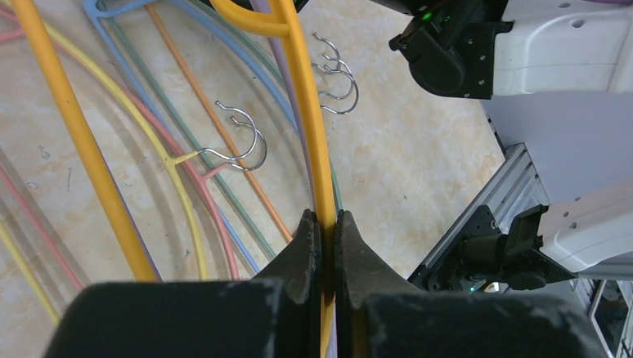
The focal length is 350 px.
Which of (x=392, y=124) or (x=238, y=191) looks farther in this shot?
(x=392, y=124)

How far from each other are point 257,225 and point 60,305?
0.532 feet

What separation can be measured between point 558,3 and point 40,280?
40.8 centimetres

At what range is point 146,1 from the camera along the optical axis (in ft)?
1.022

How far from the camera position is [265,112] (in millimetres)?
379

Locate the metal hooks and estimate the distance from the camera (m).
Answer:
(255, 133), 0.366 m

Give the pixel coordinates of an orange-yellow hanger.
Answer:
(305, 100)

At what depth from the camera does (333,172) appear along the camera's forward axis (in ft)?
1.365

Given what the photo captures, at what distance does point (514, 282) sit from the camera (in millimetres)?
428

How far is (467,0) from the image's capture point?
227mm

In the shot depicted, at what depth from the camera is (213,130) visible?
34.4 cm

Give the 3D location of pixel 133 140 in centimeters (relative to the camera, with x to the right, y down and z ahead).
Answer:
(-15.5, -3.2, 30.4)

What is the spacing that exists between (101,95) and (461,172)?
19.49 inches

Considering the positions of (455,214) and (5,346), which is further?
(455,214)

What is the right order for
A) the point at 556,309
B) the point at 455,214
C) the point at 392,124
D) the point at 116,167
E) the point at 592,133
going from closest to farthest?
the point at 556,309 < the point at 116,167 < the point at 392,124 < the point at 455,214 < the point at 592,133

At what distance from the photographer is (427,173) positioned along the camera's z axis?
0.513 m

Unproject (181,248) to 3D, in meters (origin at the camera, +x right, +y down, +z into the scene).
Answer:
(-0.117, 0.060, 0.311)

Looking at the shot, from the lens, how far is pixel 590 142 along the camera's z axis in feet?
1.990

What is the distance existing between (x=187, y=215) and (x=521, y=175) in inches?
24.62
